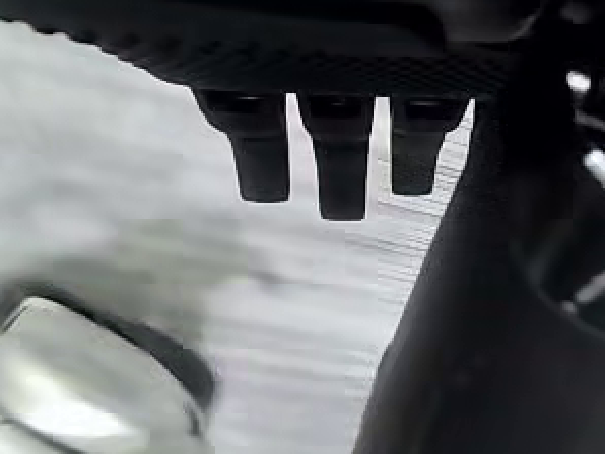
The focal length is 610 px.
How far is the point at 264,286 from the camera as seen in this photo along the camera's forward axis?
566mm

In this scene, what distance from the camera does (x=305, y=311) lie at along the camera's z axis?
0.571m

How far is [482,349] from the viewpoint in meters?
0.069

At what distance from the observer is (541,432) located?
67 mm

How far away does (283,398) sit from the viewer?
56.3cm

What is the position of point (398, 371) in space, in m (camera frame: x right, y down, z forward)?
(0.013, 0.019, 0.083)

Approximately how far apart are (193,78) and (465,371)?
52 mm

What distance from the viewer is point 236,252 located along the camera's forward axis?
563mm

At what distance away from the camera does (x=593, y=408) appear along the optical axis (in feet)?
0.207

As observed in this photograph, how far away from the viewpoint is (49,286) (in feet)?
1.740

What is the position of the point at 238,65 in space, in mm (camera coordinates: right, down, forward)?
(-8, -20, 80)

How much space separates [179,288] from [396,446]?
48.4cm

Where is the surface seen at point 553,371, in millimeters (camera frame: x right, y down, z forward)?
(27, 16, 64)

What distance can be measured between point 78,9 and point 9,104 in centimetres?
51.6

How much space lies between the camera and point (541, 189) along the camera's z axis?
6.0cm

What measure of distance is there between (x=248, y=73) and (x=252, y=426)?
51.1 cm
